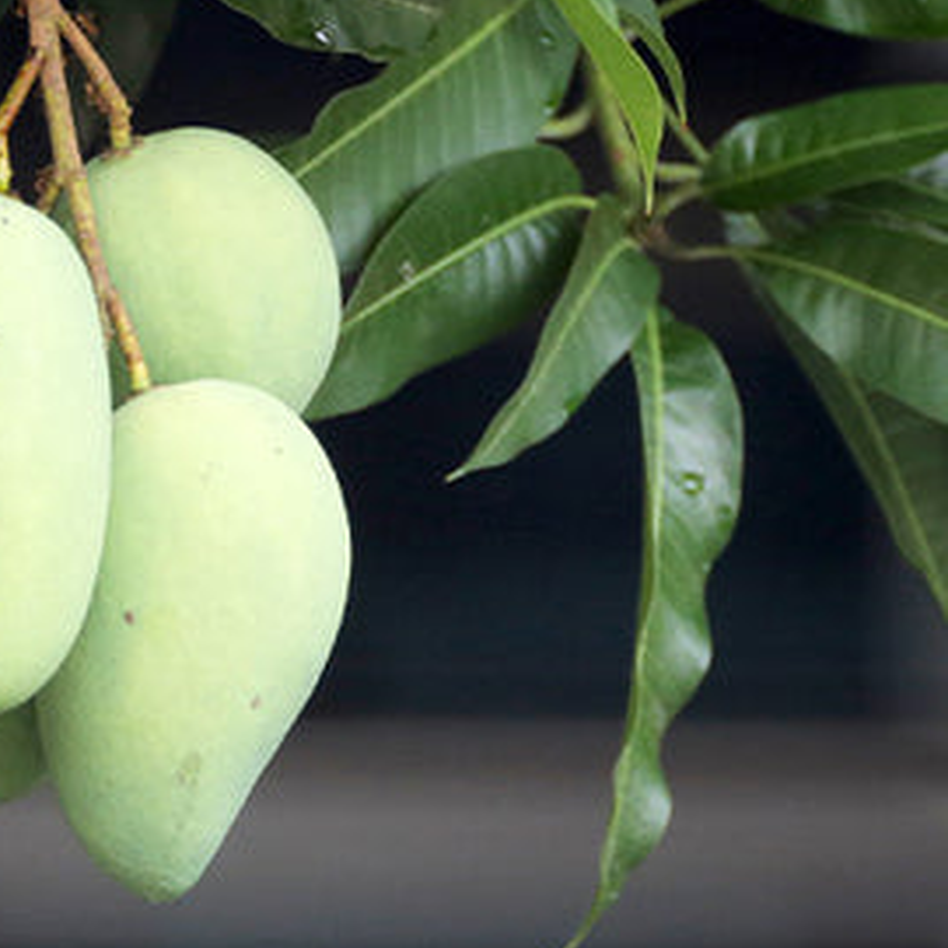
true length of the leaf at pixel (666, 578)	16.9 cm
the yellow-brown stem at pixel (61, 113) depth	85.5 cm
